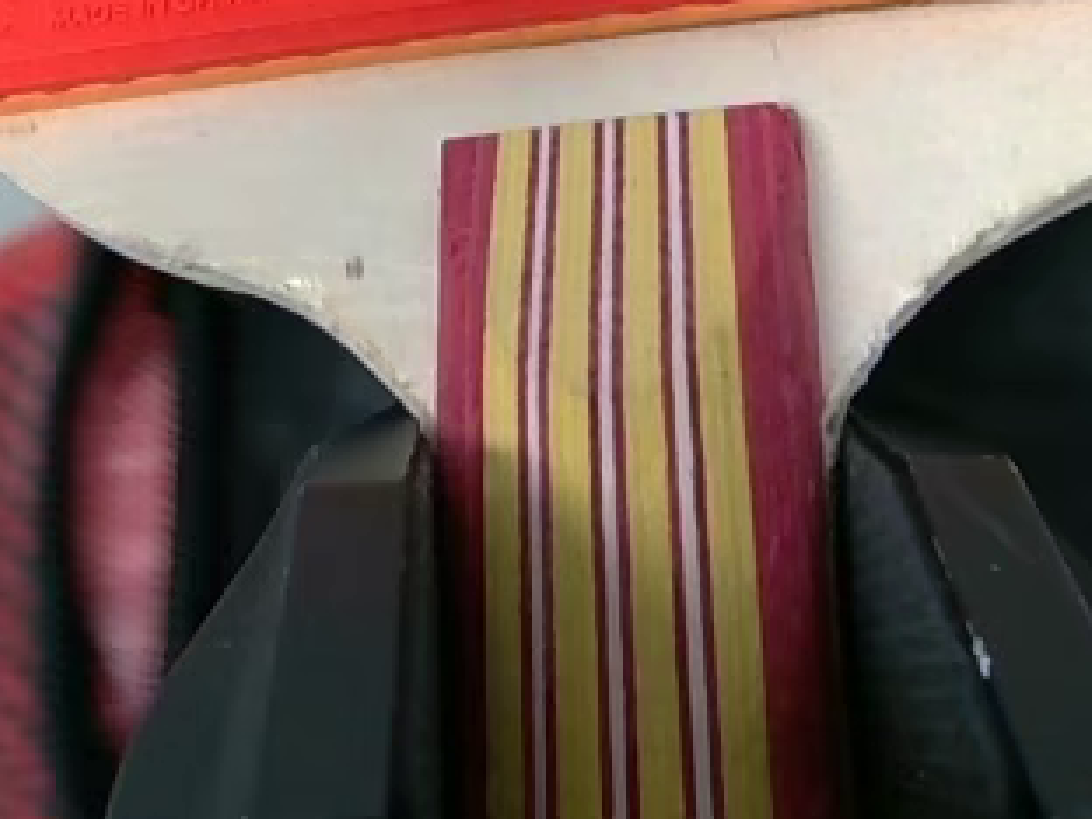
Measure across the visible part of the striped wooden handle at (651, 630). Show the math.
Physical size ≈ 2.1 cm
Opposite edges: (457, 643), (827, 620)
Size in the image = sqrt((827 - 457)^2 + (643 - 620)^2) = 371 px
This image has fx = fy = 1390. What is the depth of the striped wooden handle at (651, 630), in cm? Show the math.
Depth = focal length * physical size / size in the image = 1390 * 2.1 / 371 = 7.9 cm
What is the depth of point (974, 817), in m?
0.064
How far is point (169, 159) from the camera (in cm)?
10.8
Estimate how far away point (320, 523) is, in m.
0.074
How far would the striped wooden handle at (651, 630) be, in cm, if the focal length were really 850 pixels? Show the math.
Depth = focal length * physical size / size in the image = 850 * 2.1 / 371 = 4.8 cm
